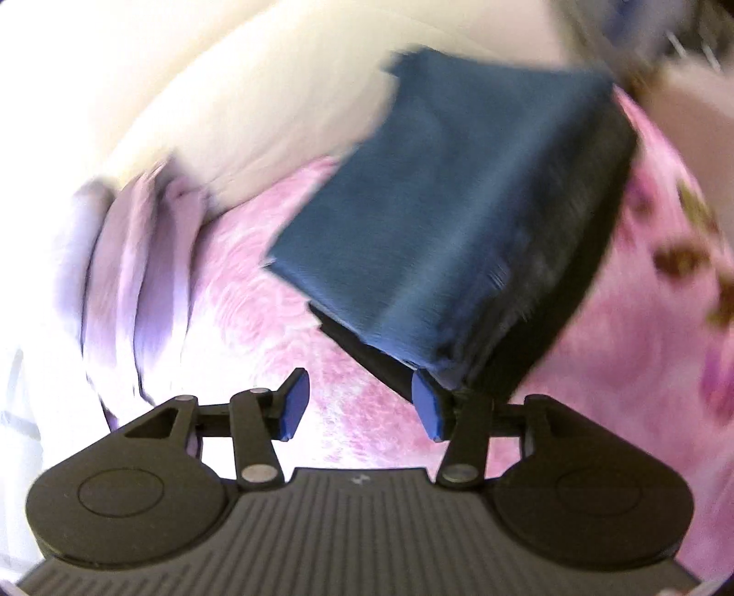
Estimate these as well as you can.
Estimate the distance from the camera to the point at (x=539, y=517). Report lengths in cm. 4.5
At what distance from the camera does the point at (x=649, y=259) appear (cm)? 23.5
Need to know the nearer one: the point at (x=343, y=63) or the point at (x=639, y=410). point at (x=639, y=410)
